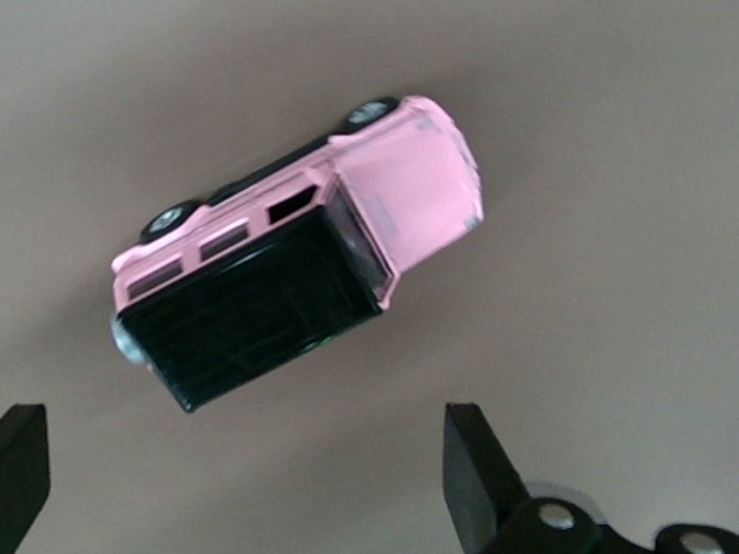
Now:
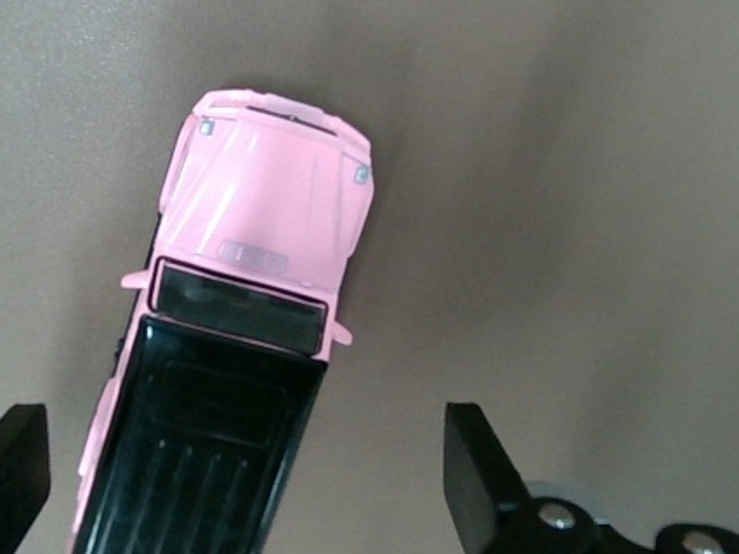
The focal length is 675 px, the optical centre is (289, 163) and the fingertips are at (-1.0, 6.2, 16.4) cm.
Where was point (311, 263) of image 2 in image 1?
[404, 246]
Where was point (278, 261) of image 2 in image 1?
[391, 230]
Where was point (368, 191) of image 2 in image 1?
[460, 231]
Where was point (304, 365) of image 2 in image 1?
[367, 303]
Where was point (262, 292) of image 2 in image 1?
[369, 242]
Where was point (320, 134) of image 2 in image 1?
[470, 180]
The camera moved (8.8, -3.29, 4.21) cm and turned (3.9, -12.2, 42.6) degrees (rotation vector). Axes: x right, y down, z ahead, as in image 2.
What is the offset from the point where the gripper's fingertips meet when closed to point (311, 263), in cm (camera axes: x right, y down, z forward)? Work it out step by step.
In image 1: (404, 246)
Lens distortion: small
With the camera's turn undone = (404, 246) rotated by (-3.9, 12.2, -42.6) degrees = (593, 135)
Disparity in x = 593 - 311 = 282 px
Pixels from centre = 593 - 289 = 304 px
Depth = (focal length * move right - pixels from centre * move ahead) / disparity = (675 * 8.8 - 304 * 4.21) / 282 = (5940 - 1279.84) / 282 = 4660.16 / 282 = 16.5 cm
Right of the camera = (x - centre x) * depth / focal length = (311 - 289) * 16.5 / 675 = 0.5 cm
Down from the camera = (y - centre y) * depth / focal length = (263 - 163) * 16.5 / 675 = 2.4 cm
From the fingertips = (right, down, depth) - fingertips = (0.5, 2.4, 16.5) - (-1.0, 6.2, 16.4) = (1.5, -3.8, 0.1) cm
If I closed now, would that point be between the fingertips? no
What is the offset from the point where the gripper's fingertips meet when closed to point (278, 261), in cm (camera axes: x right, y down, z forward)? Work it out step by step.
In image 1: (391, 230)
Lens distortion: small
With the camera's turn undone = (391, 230) rotated by (-3.9, 12.2, -42.6) degrees = (570, 132)
Disparity in x = 570 - 278 = 292 px
Pixels from centre = 570 - 289 = 281 px
Depth = (focal length * move right - pixels from centre * move ahead) / disparity = (675 * 8.8 - 281 * 4.21) / 292 = (5940 - 1183.01) / 292 = 4756.99 / 292 = 16.3 cm
Right of the camera = (x - centre x) * depth / focal length = (278 - 289) * 16.3 / 675 = -0.3 cm
Down from the camera = (y - centre y) * depth / focal length = (261 - 163) * 16.3 / 675 = 2.4 cm
From the fingertips = (right, down, depth) - fingertips = (-0.3, 2.4, 16.3) - (-1.0, 6.2, 16.4) = (0.7, -3.8, -0.1) cm
If I closed now, would that point be between the fingertips? no
